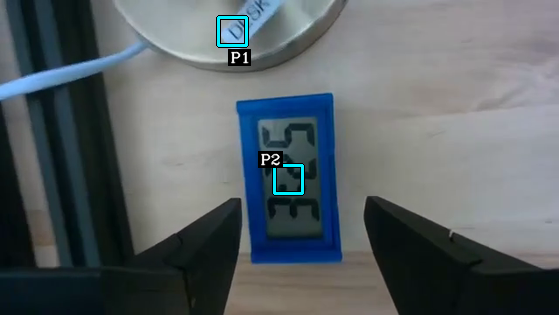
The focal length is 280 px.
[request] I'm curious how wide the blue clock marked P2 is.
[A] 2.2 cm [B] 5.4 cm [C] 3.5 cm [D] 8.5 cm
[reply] [C]
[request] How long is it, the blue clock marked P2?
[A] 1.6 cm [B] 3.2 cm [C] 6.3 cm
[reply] [C]
